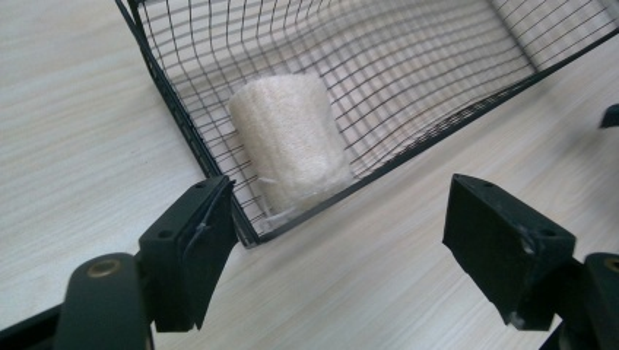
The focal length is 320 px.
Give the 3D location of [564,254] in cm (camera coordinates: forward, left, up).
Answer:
(6.6, -5.4, -1.7)

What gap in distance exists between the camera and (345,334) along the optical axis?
0.745 ft

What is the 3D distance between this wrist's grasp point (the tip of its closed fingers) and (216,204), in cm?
4.4

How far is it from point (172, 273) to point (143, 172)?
0.575ft

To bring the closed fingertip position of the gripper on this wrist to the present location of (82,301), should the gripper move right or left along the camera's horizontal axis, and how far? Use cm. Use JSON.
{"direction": "left", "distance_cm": 5.0}

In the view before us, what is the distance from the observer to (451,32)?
0.332 metres

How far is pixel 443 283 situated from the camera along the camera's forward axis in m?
0.257

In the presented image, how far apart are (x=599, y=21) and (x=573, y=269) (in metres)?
0.516

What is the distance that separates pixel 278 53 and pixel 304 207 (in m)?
0.146

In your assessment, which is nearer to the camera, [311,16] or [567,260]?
[567,260]

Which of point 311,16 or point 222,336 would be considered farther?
point 311,16

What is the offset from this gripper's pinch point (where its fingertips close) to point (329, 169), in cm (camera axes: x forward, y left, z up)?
(7.4, -0.2, 1.1)

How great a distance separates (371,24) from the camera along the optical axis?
30.4cm

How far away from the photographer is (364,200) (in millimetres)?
257

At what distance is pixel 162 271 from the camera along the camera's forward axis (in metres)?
0.067

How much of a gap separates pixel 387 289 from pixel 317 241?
0.067 m

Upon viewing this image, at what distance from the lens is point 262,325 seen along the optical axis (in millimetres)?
214

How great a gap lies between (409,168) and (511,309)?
0.690 feet

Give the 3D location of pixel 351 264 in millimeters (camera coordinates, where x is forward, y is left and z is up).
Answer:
(241, -31, -68)

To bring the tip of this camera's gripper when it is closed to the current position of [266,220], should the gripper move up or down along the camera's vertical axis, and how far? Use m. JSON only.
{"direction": "down", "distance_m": 0.026}

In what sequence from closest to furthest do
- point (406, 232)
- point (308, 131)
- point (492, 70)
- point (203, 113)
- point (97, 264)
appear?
point (97, 264) < point (308, 131) < point (203, 113) < point (406, 232) < point (492, 70)

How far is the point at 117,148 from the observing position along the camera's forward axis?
0.217 metres

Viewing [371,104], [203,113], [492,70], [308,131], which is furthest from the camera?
[492,70]

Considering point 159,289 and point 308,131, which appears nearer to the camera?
point 159,289

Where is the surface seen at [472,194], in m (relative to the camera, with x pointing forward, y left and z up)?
(0.087, -0.045, -0.005)

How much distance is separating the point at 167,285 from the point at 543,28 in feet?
1.567

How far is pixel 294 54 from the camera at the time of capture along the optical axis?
0.273m
